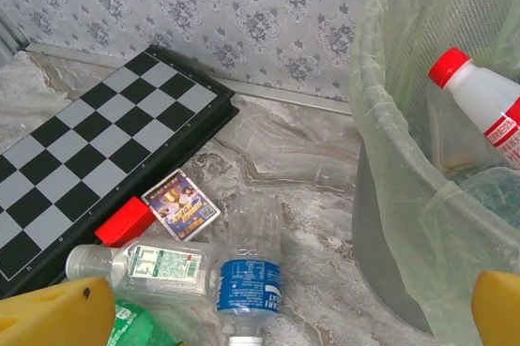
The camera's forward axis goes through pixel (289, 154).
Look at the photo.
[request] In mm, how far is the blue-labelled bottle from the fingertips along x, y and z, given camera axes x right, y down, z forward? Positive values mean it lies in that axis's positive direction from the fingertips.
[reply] (-39, 97, 251)
